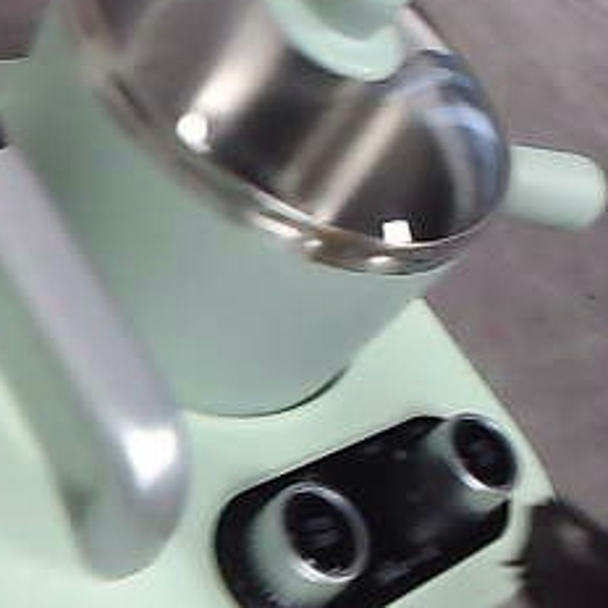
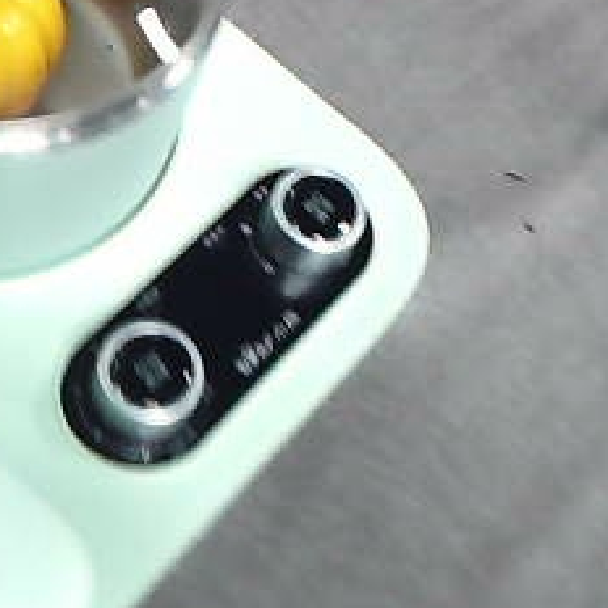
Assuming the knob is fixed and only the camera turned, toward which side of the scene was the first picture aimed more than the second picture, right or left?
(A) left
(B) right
(A) left
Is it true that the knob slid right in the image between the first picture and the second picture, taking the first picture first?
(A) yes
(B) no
(B) no
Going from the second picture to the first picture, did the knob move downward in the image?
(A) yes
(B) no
(A) yes
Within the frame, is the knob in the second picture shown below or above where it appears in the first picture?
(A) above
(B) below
(A) above
